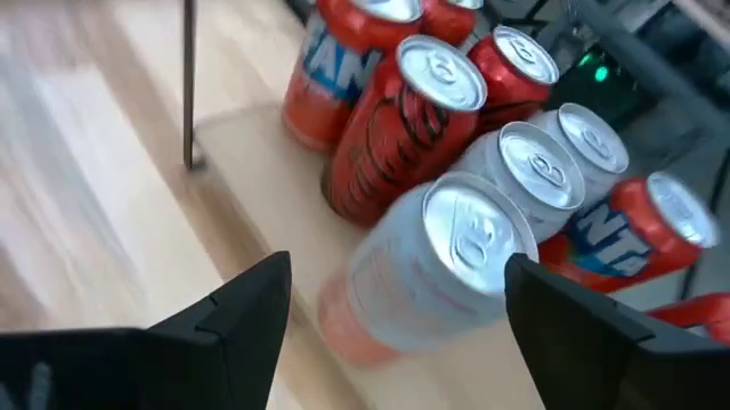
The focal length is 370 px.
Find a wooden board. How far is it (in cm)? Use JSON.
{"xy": [472, 375], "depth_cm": 24.9}
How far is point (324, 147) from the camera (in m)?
0.270
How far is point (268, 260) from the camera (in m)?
0.096
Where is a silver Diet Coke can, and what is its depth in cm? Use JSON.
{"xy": [572, 123], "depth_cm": 22.1}
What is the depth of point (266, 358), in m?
0.082
